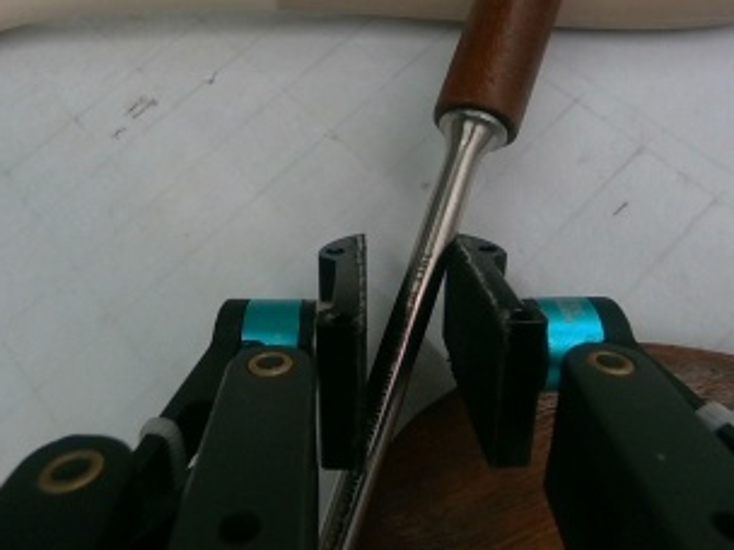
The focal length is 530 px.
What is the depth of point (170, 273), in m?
0.128
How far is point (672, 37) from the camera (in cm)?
13.4
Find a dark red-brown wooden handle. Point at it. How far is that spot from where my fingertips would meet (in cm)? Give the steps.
Where the fingertips would meet: at (394, 290), depth ≈ 11.2 cm
Dark red-brown wooden handle: at (503, 42), depth ≈ 10.1 cm
Ahead = object depth - fingertip depth = 10.1 - 11.2 = -1.1 cm
Right of the fingertips ≈ 2.0 cm
Down from the fingertips ≈ -4.8 cm
Distance = √(ahead² + right² + down²) = √((-1.1)² + 2.0² + (-4.8)²) = 5.3 cm
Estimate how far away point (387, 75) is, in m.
0.141
